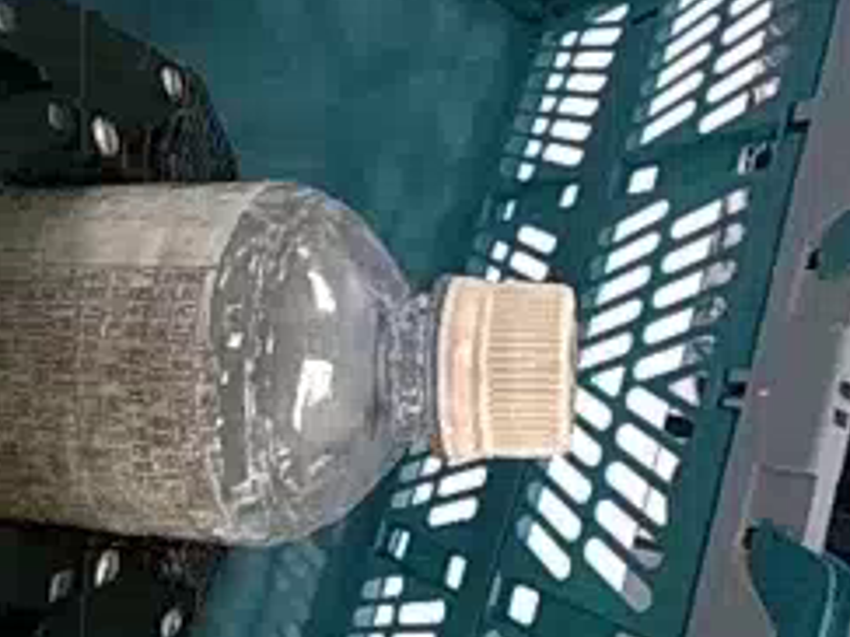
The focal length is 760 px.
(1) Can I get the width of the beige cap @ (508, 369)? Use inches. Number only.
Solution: 1
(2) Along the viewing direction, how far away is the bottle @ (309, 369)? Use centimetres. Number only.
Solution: 13
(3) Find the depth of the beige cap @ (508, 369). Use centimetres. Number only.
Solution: 14
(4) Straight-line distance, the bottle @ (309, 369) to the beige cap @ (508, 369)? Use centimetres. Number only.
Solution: 4
